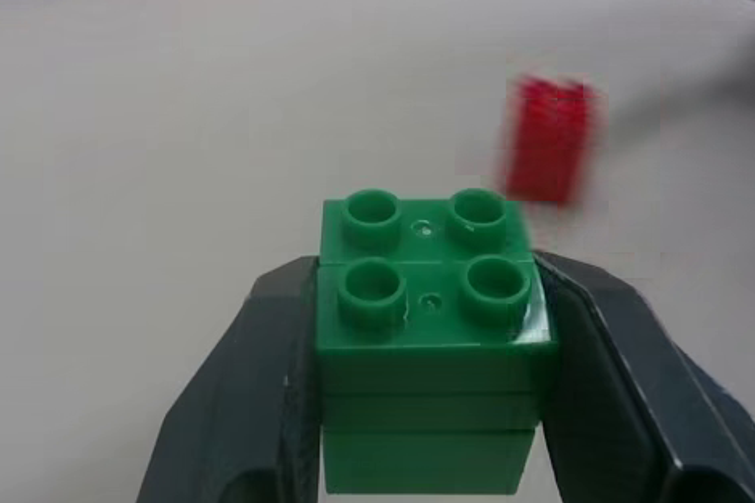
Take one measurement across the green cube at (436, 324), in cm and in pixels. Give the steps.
Actual size ≈ 4.4 cm
Endpoints: (436, 198), (436, 494)
Size in the image = 494 - 198 = 296 px
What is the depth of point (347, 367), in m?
0.08
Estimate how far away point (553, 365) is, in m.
0.08
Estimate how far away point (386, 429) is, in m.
0.08
